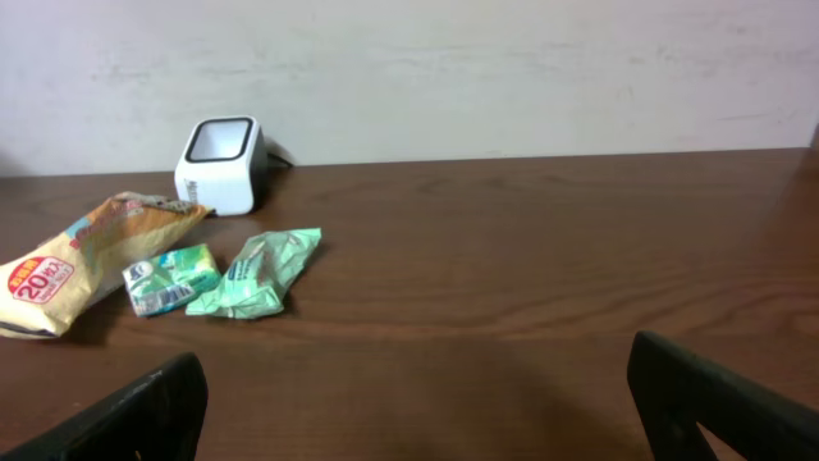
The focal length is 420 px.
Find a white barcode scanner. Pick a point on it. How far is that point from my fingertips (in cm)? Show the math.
Where the fingertips would meet: pixel (404, 381), depth ~ 9.5 cm
White barcode scanner: pixel (220, 178), depth ~ 47.0 cm
Ahead = object depth - fingertip depth = 47.0 - 9.5 = 37.5 cm
Right of the fingertips ~ -21.0 cm
Down from the fingertips ~ -9.2 cm
Straight-line distance = sqrt(ahead**2 + right**2 + down**2) = sqrt(37.5**2 + (-21.0)**2 + (-9.2)**2) = 44.0 cm
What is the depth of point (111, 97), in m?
0.573
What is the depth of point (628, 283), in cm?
35.7
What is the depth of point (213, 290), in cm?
36.2
